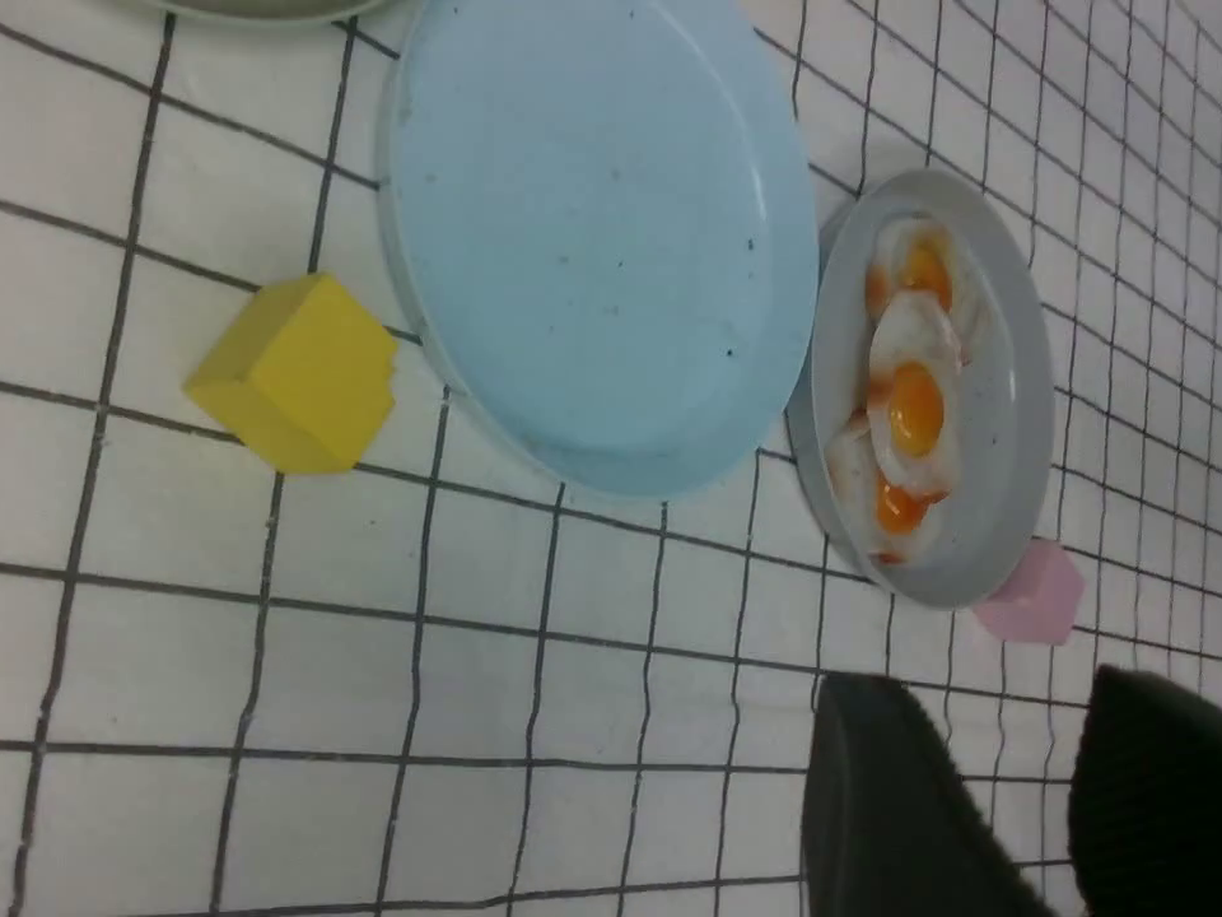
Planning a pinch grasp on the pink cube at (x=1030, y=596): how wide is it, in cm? About 4.7cm
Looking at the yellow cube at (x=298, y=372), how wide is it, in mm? About 46mm
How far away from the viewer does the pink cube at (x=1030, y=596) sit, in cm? About 50.5cm
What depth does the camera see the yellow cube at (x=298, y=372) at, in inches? About 10.5in
